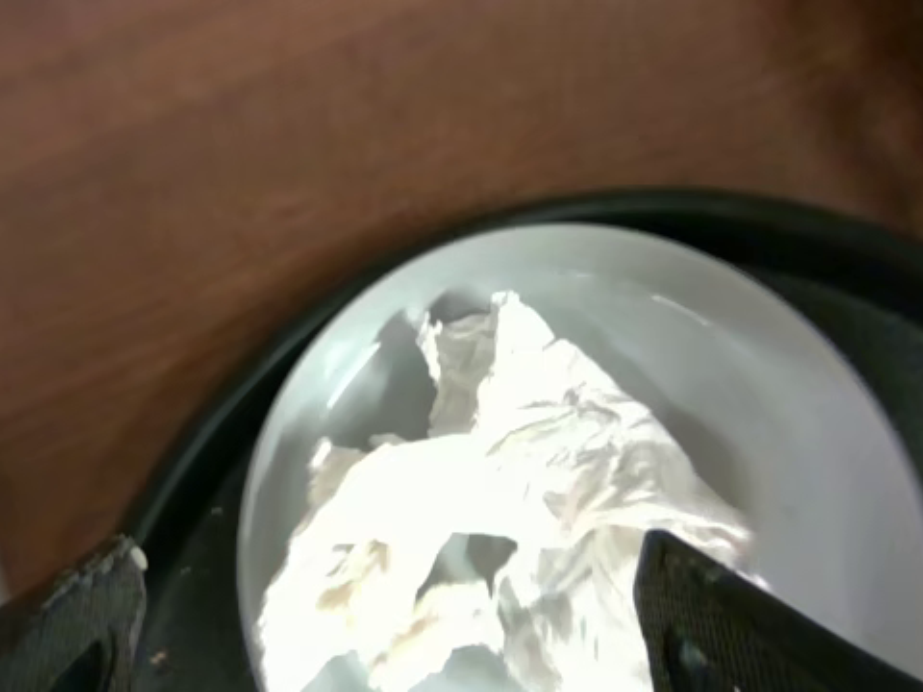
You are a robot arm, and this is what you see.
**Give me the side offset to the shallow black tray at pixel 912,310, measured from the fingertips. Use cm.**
right 17.2 centimetres

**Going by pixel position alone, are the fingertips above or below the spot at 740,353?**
below

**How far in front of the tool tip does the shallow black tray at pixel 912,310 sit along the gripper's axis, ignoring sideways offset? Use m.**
0.119 metres

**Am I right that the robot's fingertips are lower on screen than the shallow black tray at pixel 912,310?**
yes

